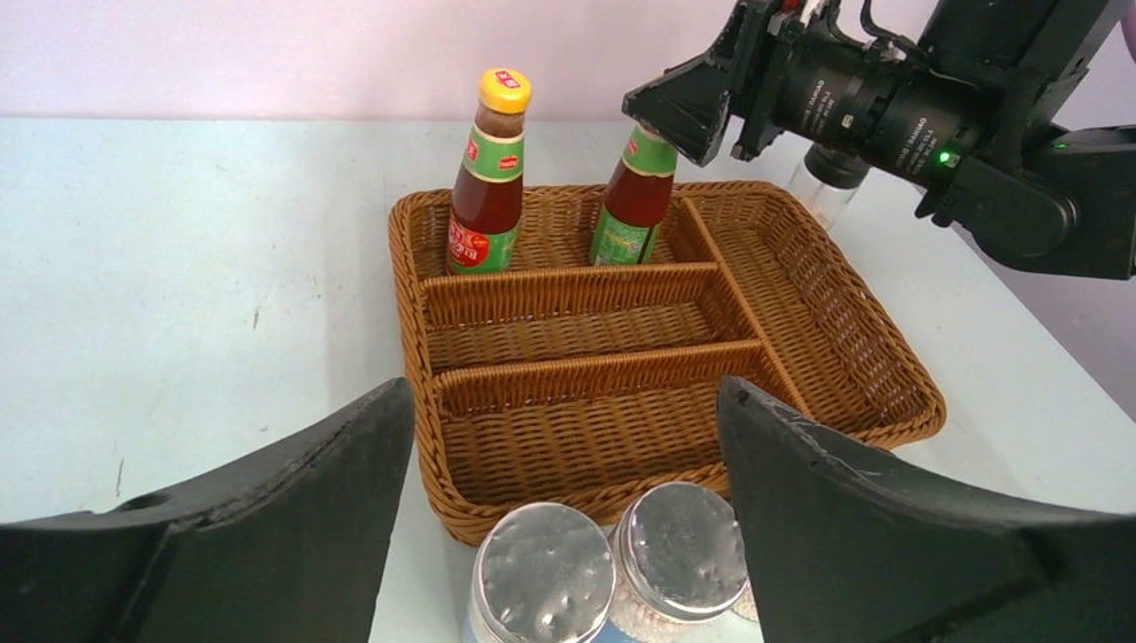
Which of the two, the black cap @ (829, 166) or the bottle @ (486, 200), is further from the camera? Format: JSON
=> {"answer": "black cap"}
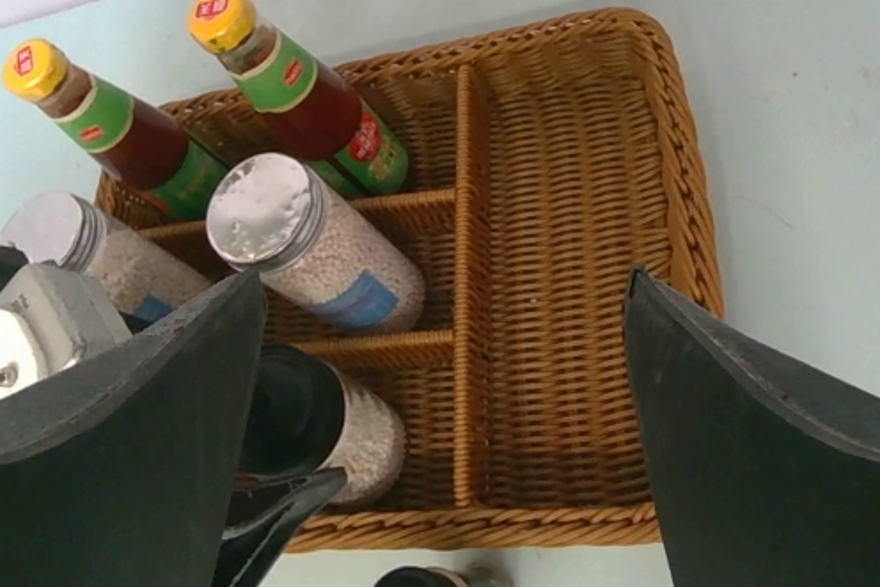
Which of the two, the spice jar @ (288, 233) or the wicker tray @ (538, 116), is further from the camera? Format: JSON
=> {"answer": "wicker tray"}
